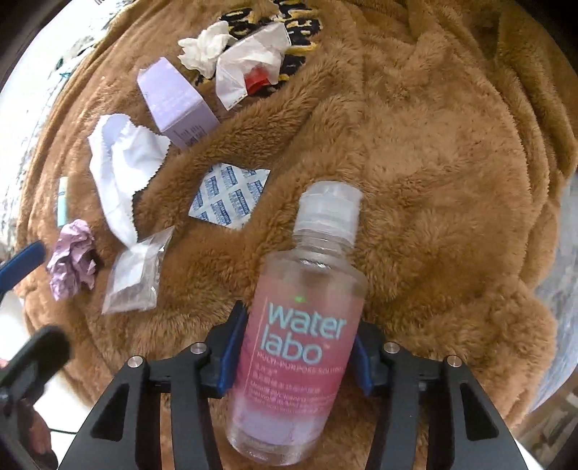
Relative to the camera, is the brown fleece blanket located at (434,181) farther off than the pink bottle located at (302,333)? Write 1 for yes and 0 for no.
1

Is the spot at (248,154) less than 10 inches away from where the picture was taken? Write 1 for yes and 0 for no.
1

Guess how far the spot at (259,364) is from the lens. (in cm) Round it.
Approx. 7 centimeters.

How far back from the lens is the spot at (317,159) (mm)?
Approx. 125 millimeters.

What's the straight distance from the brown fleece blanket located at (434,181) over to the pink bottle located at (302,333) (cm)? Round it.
Approx. 11 centimeters.

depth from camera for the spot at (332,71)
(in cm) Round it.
Approx. 13 centimeters.

